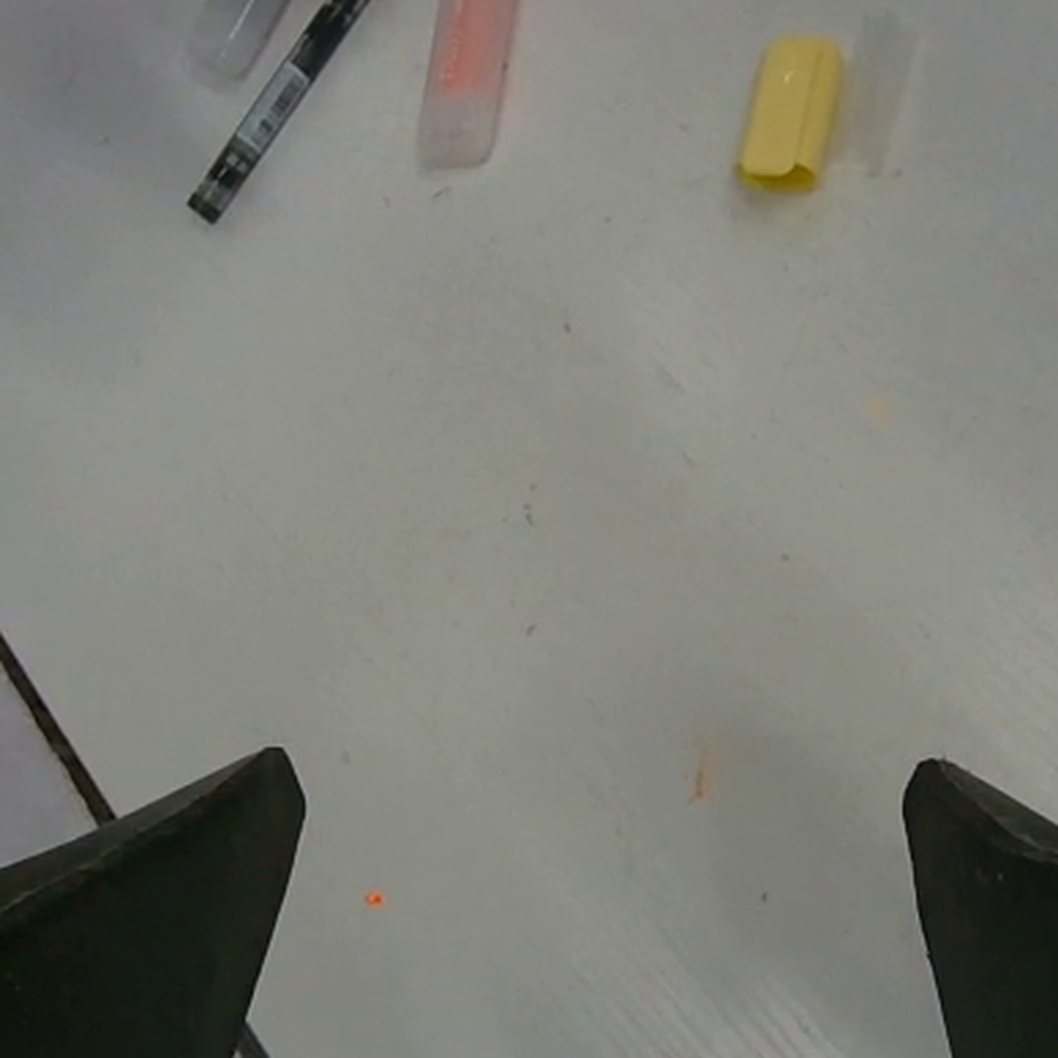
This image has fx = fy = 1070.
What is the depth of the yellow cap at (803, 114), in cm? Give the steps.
Actual size: about 2.1 cm
Edge pixels: (754, 104), (831, 121)
Apparent size = sqrt((831 - 754)^2 + (121 - 104)^2) = 79 px
Distance = focal length * actual size / apparent size = 1070 * 2.1 / 79 = 28.4 cm
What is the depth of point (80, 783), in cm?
33.2
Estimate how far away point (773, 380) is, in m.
0.288
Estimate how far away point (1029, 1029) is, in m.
0.105
